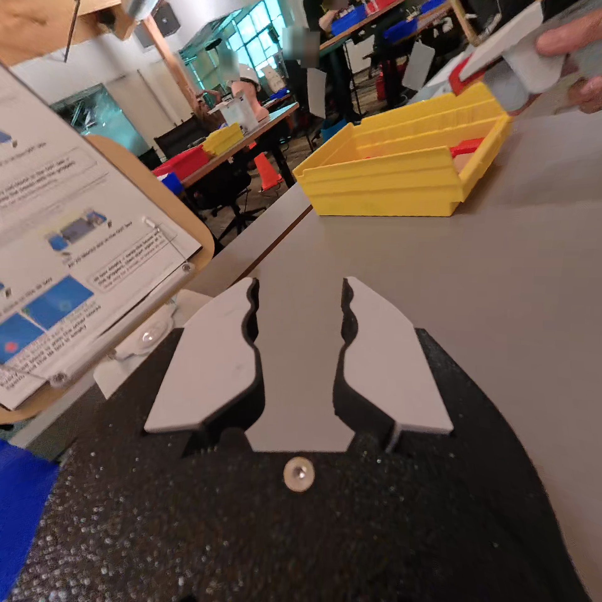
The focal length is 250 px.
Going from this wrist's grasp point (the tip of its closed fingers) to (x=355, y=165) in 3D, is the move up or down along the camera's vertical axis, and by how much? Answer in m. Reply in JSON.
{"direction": "up", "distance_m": 0.198}

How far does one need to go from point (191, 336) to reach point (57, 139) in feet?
1.426

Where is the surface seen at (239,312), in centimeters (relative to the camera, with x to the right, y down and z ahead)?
(-2.4, 0.4, 9.8)

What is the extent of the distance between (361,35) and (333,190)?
3228mm

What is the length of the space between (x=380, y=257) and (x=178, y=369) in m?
0.342

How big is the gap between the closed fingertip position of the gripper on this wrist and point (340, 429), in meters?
0.157

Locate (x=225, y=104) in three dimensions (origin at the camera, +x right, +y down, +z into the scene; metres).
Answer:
(-0.581, -1.504, 1.936)

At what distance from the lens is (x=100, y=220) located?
33.9 cm

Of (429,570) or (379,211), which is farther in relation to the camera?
(379,211)

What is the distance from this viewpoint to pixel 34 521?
207 mm

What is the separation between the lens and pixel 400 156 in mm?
336

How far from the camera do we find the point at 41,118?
327 millimetres

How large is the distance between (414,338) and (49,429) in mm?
584

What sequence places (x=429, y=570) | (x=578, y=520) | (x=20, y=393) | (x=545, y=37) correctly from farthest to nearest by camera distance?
1. (x=20, y=393)
2. (x=545, y=37)
3. (x=578, y=520)
4. (x=429, y=570)

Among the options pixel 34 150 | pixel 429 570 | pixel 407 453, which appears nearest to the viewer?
pixel 429 570

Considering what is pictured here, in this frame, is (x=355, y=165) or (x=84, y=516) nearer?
(x=84, y=516)

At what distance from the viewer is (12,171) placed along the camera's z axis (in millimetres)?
305

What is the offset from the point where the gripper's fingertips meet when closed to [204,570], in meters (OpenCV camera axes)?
(-0.015, 0.052, -0.105)

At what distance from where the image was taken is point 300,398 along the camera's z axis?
26.5 centimetres

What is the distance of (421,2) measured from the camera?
12.653 ft

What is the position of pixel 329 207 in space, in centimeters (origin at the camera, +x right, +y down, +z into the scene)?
(5.7, -18.6, 50.3)

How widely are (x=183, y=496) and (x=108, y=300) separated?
363 millimetres

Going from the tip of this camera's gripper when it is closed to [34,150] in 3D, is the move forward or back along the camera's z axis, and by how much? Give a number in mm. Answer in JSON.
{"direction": "forward", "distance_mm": 176}

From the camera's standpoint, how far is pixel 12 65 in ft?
14.401

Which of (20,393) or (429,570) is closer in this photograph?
(429,570)

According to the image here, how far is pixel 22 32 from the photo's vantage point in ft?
13.296

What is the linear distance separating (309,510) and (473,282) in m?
0.304
